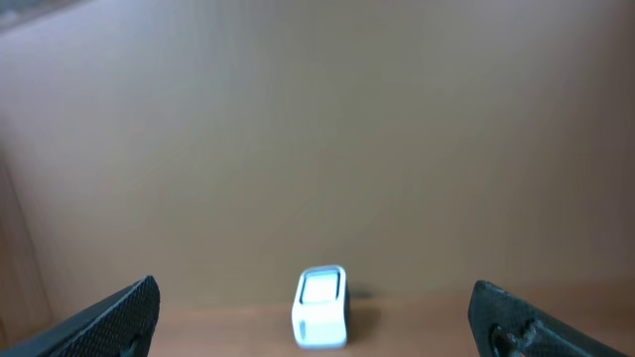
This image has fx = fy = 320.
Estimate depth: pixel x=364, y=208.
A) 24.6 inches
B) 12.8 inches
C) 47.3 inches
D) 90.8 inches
A

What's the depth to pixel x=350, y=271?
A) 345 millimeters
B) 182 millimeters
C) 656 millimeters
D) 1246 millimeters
C

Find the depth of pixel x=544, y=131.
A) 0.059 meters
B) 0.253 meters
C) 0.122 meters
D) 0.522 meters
D

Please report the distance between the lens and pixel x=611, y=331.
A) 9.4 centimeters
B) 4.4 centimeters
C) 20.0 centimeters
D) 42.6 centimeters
D

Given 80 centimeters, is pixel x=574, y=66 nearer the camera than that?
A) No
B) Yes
B

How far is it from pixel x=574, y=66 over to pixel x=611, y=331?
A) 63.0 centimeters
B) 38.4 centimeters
B

